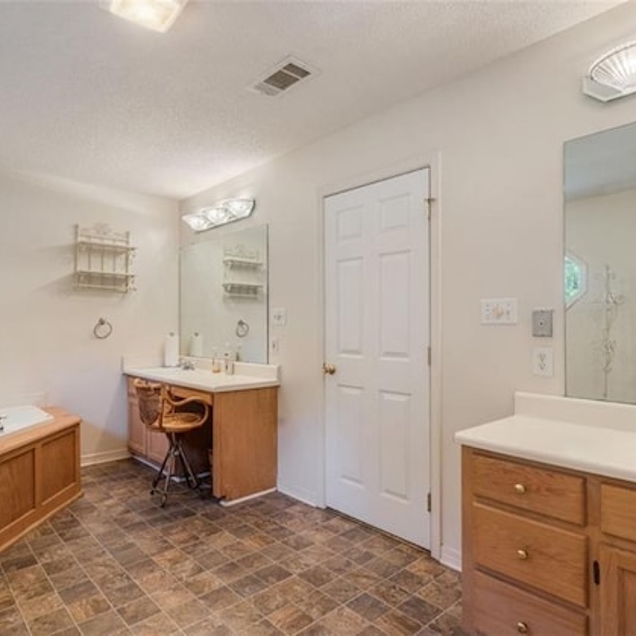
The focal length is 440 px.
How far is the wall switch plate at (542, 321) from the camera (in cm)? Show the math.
Opposite edges: (542, 309), (542, 337)
Physical size ≈ 12.7 cm
Size in the image = 337 - 309 = 28 px
Distance from the camera = focal length * physical size / size in the image = 440 * 12.7 / 28 = 199.6 cm
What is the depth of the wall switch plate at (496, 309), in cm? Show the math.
Opposite edges: (480, 311), (517, 311)
Physical size ≈ 17.5 cm
Size in the image = 517 - 480 = 37 px
Distance from the camera = focal length * physical size / size in the image = 440 * 17.5 / 37 = 208.1 cm
